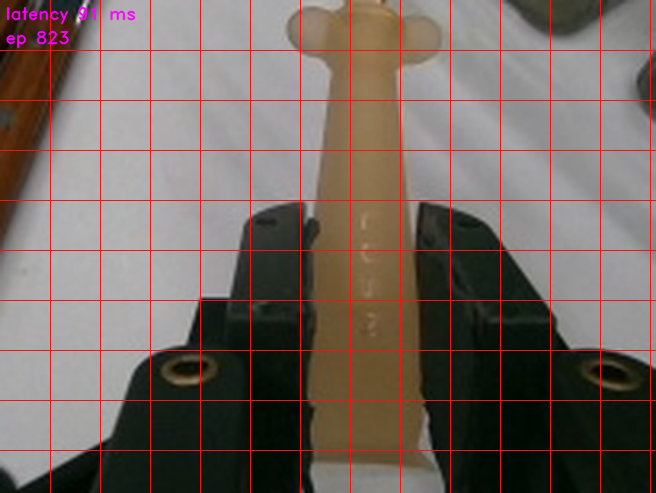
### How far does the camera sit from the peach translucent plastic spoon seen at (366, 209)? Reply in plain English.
The peach translucent plastic spoon seen at (366, 209) sits about 3.6 inches away.

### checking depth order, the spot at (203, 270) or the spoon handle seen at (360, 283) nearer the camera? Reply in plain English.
The spoon handle seen at (360, 283) is closest.

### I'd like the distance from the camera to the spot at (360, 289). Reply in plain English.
The depth is 3.4 inches.

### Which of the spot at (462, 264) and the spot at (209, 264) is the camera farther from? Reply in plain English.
The spot at (209, 264) sits farther back.

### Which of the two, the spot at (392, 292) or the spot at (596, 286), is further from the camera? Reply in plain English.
Farther: the spot at (596, 286)

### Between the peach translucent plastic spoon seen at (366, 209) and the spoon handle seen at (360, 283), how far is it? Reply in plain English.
Roughly 0.4 inches.

